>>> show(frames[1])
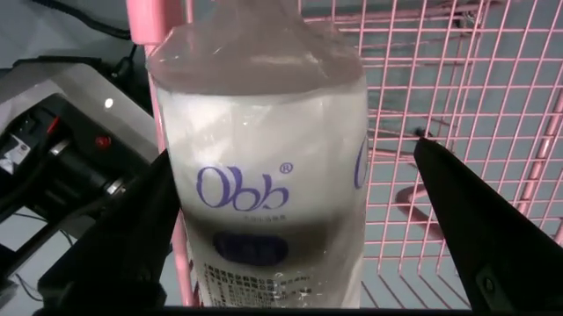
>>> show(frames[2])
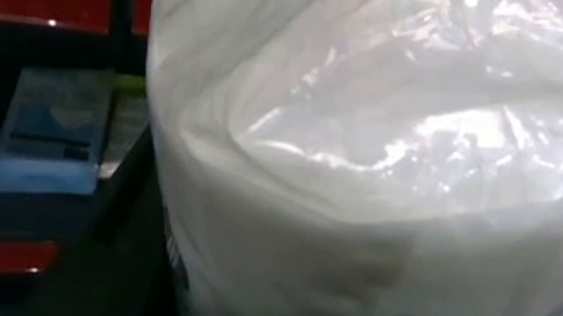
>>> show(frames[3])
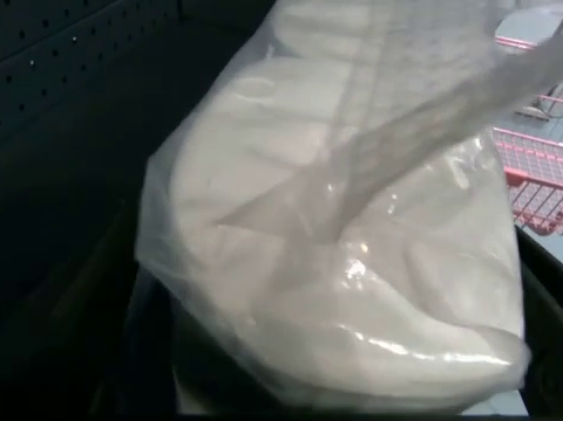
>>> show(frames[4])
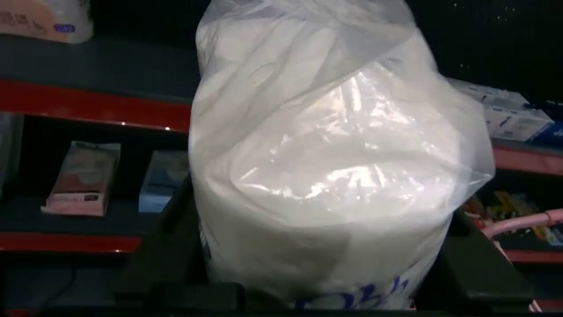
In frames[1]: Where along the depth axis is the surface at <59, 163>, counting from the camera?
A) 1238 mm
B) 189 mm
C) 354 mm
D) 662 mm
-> D)
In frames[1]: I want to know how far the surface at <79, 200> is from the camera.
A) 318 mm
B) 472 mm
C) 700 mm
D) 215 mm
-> C)
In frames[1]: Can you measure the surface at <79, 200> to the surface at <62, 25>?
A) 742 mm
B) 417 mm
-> B)
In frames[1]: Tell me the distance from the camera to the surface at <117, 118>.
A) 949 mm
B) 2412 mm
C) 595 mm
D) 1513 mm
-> C)
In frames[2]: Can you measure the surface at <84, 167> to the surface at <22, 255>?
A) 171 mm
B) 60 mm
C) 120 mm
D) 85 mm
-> C)
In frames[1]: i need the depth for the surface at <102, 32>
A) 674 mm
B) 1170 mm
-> A)
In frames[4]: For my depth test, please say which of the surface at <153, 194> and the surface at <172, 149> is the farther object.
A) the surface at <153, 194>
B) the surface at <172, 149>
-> B)
